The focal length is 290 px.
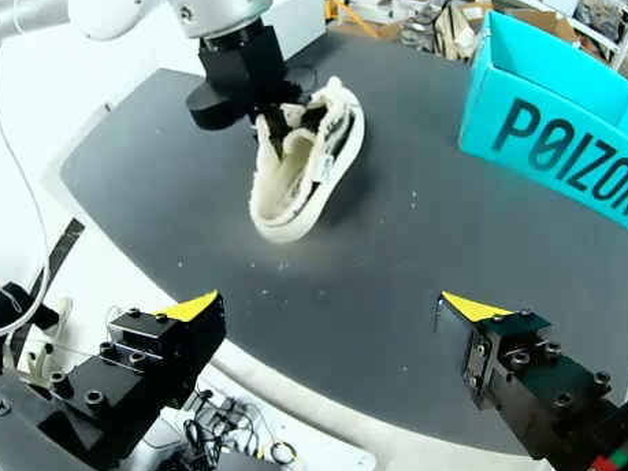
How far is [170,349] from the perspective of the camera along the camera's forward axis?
74mm

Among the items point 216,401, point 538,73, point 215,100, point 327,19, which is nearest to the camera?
point 215,100

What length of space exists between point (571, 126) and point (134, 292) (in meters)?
1.541

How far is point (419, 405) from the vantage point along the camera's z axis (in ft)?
0.833

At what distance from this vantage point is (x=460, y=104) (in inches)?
17.38

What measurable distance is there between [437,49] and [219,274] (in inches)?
70.93

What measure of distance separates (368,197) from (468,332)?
11.72 inches

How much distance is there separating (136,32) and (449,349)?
1452mm

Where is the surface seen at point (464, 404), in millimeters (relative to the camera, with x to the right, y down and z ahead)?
(157, 191, 245)

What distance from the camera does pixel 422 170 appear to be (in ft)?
1.255

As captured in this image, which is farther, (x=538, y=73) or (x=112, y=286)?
(x=112, y=286)

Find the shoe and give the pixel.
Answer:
(305,166)

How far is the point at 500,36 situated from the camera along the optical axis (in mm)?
388

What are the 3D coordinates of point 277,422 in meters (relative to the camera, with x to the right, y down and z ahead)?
(-0.128, 0.615, 0.798)

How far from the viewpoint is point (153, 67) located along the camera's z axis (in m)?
1.038

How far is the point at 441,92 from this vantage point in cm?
46.2

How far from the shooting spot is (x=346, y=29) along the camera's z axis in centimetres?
189.8

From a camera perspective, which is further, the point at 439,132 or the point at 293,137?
the point at 439,132
